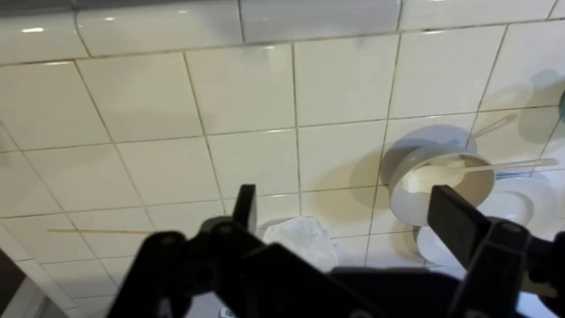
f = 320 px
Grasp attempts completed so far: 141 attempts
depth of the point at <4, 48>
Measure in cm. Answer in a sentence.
Along the camera's viewing axis, the point at <4, 48> is 31.4 cm out.
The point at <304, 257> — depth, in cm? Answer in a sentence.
The point at <304, 257> appears at a camera distance of 53.8 cm.
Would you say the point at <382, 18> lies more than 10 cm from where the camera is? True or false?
True
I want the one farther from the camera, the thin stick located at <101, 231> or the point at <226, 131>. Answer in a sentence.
Comparing the point at <226, 131> and the thin stick located at <101, 231>, the more distant object is the thin stick located at <101, 231>.
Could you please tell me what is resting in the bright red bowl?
The bowl is actually white or pale grey, and it has a light-coloured spoon or ladle in it.
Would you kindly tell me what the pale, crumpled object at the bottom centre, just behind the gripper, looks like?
A crumpled white napkin or piece of plastic.
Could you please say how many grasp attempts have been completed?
141 attempts
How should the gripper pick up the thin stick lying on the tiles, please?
Pinch it gently near its middle.
